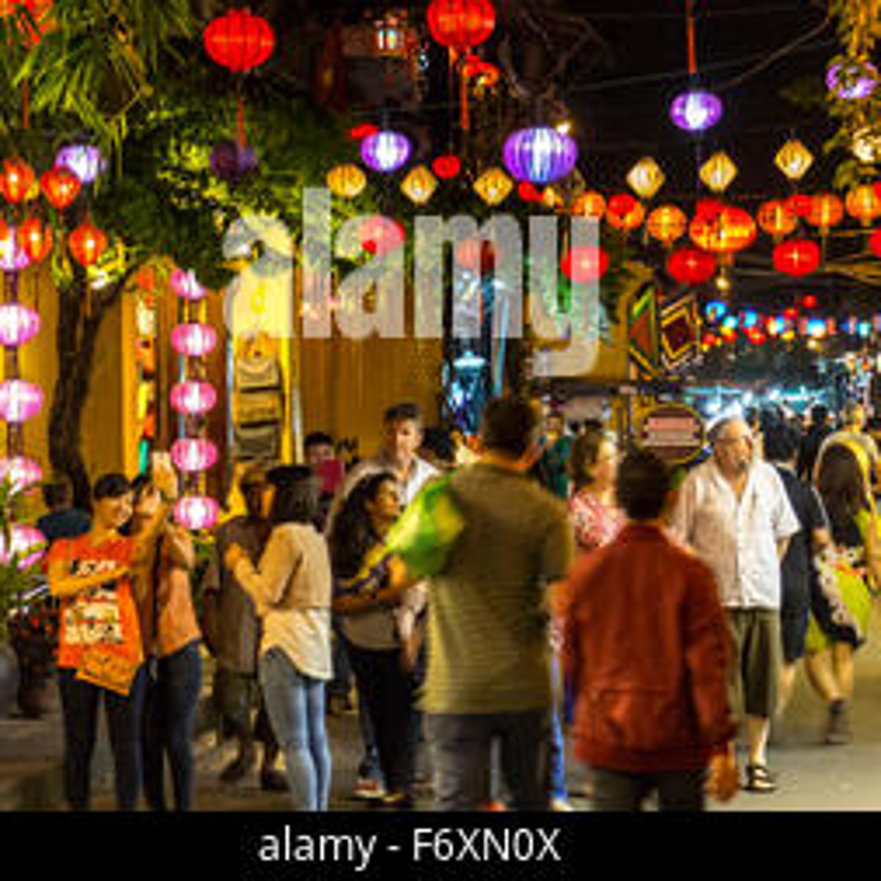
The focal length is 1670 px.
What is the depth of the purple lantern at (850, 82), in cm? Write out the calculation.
Opposite edges: (826, 80), (879, 80)
Actual size ~ 37.1 cm
Size in the image = 879 - 826 = 53 px
Depth = focal length * actual size / size in the image = 1670 * 37.1 / 53 = 1169.0 cm
